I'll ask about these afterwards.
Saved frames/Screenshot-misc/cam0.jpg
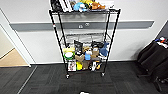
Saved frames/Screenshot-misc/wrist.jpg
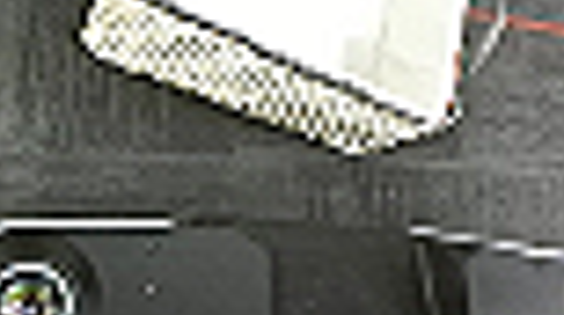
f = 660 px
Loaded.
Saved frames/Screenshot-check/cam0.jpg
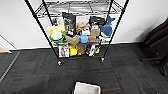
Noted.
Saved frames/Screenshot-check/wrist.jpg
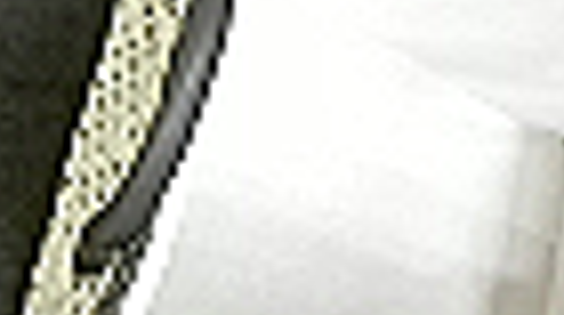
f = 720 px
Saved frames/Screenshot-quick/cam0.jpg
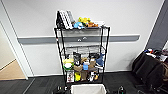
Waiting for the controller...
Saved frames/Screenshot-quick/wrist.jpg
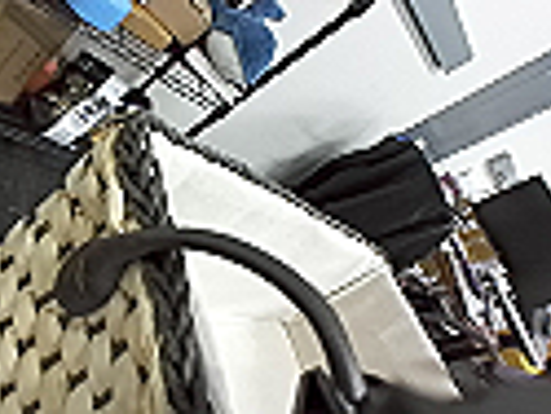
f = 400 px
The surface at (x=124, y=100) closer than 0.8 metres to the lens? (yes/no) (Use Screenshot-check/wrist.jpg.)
Yes.

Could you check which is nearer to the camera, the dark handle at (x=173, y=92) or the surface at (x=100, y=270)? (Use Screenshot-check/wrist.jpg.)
The dark handle at (x=173, y=92).

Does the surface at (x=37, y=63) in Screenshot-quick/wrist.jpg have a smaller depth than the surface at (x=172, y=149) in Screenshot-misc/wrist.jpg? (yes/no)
No.

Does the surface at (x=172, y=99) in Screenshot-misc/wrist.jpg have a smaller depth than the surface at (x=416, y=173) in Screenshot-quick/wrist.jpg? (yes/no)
Yes.

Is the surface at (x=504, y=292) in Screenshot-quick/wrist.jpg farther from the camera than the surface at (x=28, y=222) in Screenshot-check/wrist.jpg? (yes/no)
Yes.

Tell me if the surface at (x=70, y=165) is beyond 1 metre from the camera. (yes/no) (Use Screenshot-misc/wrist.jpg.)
No.

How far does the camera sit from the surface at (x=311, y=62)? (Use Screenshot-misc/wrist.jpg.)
0.660 metres.

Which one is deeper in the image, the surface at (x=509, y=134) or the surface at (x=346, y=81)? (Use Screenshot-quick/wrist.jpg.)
The surface at (x=509, y=134).

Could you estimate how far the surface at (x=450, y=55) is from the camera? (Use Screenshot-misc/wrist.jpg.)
0.745 metres.

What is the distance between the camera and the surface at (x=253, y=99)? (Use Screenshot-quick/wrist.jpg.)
1.647 metres.

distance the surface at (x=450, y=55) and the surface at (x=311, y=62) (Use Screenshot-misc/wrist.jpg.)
0.183 metres.

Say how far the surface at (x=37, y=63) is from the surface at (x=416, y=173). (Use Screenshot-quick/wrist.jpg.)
1.345 metres.

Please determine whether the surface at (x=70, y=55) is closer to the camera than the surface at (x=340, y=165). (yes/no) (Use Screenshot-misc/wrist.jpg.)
Yes.

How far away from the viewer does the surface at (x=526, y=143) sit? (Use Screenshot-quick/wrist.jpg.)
2.453 metres.

